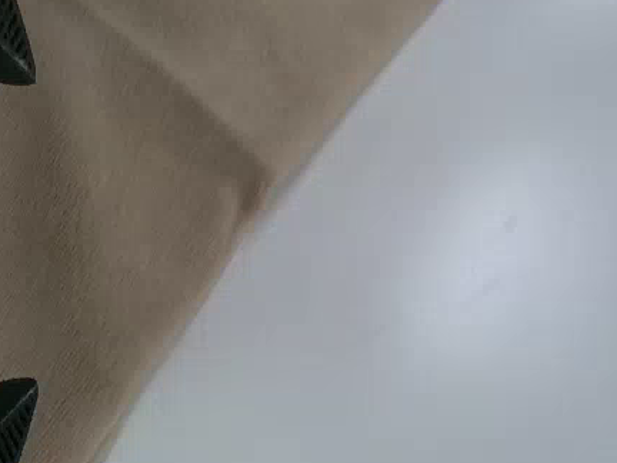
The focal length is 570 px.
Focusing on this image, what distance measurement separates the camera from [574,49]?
16.59 inches

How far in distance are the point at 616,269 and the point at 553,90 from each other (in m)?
0.13

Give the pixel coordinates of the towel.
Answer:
(83, 205)

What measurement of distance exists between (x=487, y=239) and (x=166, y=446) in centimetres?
22.3

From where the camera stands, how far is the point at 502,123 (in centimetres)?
37.5

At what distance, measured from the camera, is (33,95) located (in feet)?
0.80

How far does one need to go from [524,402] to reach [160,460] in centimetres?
22.0

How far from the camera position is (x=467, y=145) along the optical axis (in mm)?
358

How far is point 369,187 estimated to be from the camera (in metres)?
0.32

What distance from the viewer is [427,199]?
336 millimetres

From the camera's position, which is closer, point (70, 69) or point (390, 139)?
point (70, 69)

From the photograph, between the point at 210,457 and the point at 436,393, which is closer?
the point at 210,457

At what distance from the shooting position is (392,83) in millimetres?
337

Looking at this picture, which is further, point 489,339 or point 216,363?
point 489,339

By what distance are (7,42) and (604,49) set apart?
0.43 metres

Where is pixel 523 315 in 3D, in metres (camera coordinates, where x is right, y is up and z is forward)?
(0.131, -0.051, 0.357)

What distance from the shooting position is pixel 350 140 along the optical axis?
0.32 m

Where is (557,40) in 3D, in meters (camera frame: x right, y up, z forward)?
(0.177, 0.136, 0.414)
